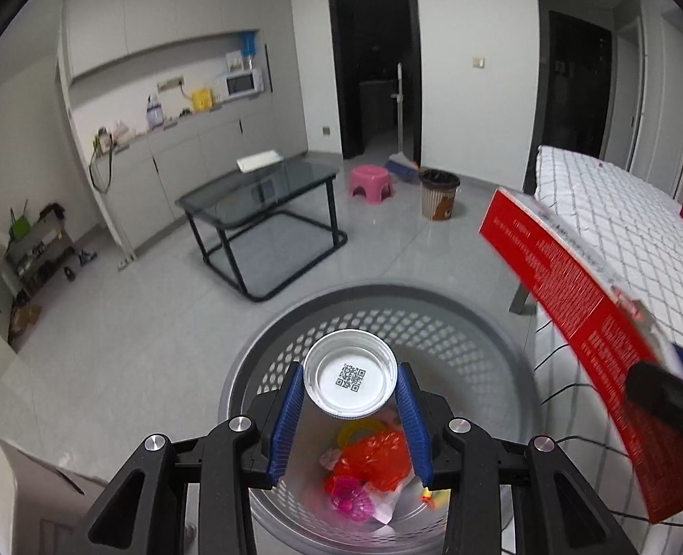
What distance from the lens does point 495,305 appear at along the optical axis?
3.955 feet

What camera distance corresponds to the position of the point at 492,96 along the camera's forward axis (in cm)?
164.9

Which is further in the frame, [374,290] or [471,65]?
[471,65]

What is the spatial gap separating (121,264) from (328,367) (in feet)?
7.83

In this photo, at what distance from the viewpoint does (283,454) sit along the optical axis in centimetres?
7.1

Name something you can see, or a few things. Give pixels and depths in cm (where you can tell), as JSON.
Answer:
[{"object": "basket", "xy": [255, 359], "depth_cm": 26.0}, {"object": "box", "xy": [577, 340]}, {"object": "thin foil cup", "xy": [350, 379], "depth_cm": 12.6}, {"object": "bed", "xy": [634, 236]}, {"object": "perforated bin", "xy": [468, 340], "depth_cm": 26.9}]

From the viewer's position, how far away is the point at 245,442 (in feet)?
0.22

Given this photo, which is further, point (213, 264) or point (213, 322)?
point (213, 264)

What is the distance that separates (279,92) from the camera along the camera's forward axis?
2327 millimetres

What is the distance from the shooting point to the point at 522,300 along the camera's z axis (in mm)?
1093

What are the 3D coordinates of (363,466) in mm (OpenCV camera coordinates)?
(26, 231, 304)

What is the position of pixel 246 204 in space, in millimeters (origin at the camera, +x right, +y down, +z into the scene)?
(-414, -319, 1195)

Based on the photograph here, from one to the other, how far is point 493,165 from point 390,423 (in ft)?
7.60

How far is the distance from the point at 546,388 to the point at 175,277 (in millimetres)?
1833

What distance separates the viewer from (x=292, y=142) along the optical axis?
2744 millimetres

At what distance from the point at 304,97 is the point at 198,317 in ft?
7.93

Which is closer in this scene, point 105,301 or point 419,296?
point 419,296

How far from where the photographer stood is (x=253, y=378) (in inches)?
9.98
